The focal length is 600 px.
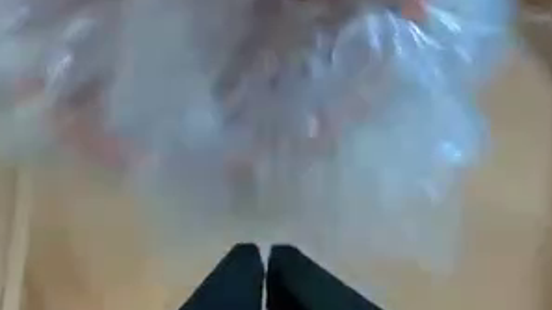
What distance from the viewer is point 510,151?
20.5 cm

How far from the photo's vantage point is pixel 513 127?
206 millimetres

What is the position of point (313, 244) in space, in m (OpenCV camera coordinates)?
(0.012, 0.029, 0.198)

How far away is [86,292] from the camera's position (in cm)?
19.0

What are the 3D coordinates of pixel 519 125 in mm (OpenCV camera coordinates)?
(79, -10, 206)

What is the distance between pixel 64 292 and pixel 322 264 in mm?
85

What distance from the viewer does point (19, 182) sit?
0.615 feet

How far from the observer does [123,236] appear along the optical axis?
0.192 m

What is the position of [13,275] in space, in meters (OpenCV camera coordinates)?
(-0.085, 0.039, 0.187)

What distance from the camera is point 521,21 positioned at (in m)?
0.206

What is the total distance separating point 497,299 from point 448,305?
0.016m

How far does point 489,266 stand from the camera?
0.205 metres

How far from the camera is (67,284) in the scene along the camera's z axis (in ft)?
0.622

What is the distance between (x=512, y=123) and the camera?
20.5 cm
